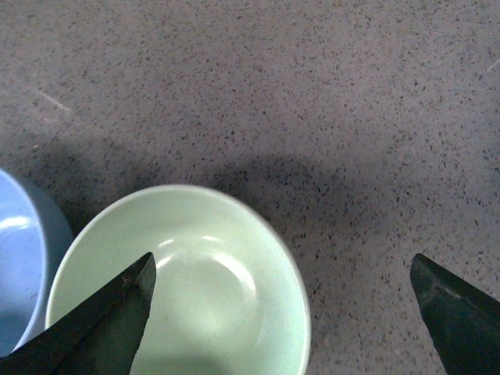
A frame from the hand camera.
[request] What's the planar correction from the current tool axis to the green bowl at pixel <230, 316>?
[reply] Left by 2.0 centimetres, then down by 8.9 centimetres.
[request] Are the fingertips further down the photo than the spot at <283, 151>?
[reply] Yes.
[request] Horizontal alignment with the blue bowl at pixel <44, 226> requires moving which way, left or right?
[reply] Left.
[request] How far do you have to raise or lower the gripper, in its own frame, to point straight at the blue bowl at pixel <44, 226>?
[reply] Down by 2.4 centimetres.
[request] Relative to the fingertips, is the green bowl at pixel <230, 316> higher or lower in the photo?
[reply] Lower.
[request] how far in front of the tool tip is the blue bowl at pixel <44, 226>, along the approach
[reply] 5.1 centimetres.
